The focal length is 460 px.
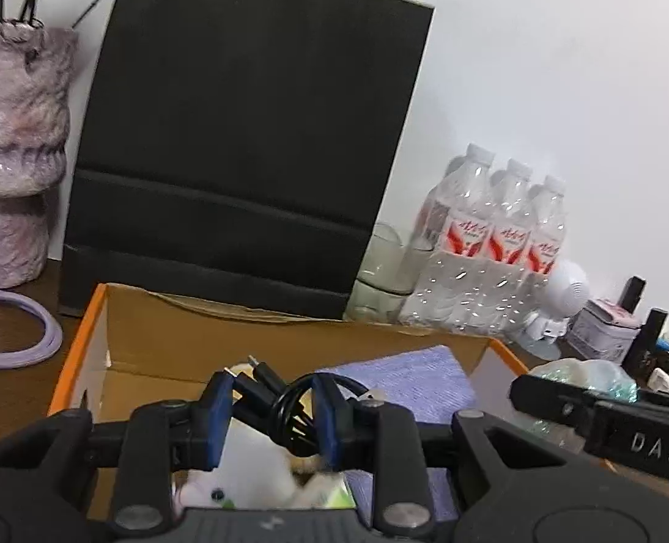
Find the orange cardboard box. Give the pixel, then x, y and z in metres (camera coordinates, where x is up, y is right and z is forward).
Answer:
(77,350), at (-0.041, -0.130, 0.204)

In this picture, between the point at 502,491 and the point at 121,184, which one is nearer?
the point at 502,491

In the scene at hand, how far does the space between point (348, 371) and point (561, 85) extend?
479mm

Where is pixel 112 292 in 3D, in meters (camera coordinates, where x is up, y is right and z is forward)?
(-0.014, -0.147, 0.280)

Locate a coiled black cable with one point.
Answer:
[291, 411]

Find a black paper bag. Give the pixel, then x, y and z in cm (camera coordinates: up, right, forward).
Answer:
(240, 149), at (9.6, -7.3, 34.5)

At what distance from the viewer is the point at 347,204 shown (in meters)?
0.378

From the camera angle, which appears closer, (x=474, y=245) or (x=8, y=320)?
(x=8, y=320)

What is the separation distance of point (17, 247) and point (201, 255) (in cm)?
17.4

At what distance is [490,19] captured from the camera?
0.454 meters

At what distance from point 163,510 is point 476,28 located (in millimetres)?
541

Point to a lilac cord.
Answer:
(3,359)

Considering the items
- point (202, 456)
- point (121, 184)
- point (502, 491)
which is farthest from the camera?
point (121, 184)

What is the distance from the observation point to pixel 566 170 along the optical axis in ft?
1.845

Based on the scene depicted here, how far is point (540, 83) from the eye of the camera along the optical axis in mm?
502

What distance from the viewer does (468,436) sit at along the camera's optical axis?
0.089 meters

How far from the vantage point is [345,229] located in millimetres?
386

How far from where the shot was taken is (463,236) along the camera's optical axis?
0.492 m

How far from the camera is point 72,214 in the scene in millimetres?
317

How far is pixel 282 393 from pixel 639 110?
2.304 ft

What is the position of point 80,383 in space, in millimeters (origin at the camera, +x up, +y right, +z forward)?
(-58, -128, 202)

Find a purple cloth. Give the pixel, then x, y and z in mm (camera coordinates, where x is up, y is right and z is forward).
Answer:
[405,381], at (-68, 45, 276)
